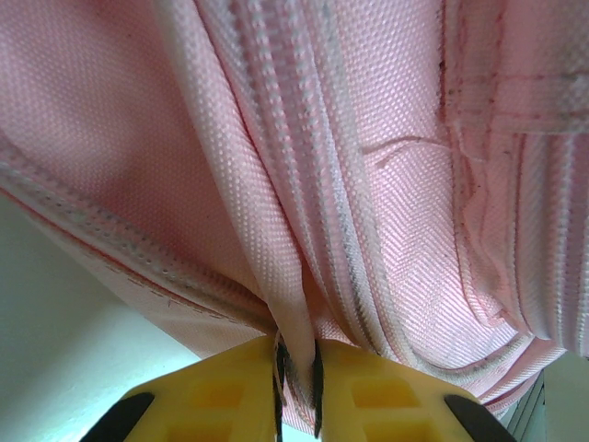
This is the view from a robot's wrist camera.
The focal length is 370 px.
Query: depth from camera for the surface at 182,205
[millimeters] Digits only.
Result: 86
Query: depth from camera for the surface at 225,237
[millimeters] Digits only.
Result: 88
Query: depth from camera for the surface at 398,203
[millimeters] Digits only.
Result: 89
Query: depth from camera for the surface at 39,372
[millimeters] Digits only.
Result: 89
